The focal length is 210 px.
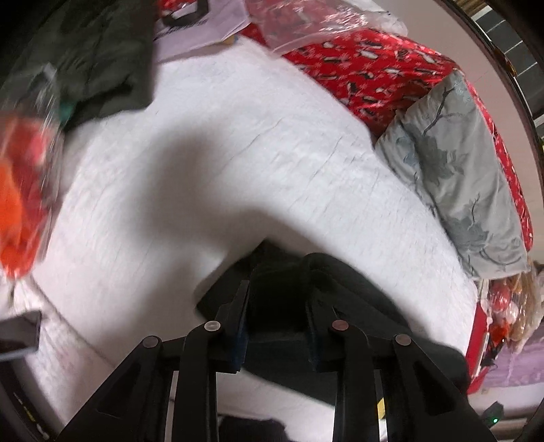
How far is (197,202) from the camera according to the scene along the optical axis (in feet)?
0.83

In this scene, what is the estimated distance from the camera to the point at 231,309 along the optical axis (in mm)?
90

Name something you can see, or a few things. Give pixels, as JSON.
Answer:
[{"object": "dark green garment", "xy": [95, 61]}]

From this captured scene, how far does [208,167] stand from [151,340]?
24.9 centimetres

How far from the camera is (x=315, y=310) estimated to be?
8.8cm

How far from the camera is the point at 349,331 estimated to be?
0.07 meters

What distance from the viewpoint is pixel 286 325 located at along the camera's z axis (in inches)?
3.90

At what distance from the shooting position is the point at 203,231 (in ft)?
0.82

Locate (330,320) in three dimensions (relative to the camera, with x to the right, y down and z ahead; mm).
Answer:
(24, 39, 81)

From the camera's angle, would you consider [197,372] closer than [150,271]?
Yes

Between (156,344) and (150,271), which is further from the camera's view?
(150,271)

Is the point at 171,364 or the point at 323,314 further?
the point at 323,314

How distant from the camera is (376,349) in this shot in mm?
64

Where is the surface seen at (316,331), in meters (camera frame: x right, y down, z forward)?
(0.017, 0.040, 0.076)

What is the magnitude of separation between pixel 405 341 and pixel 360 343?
0.82 inches

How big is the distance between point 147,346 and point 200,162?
0.26 meters

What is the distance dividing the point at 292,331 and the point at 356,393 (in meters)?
0.06

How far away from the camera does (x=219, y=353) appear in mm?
65
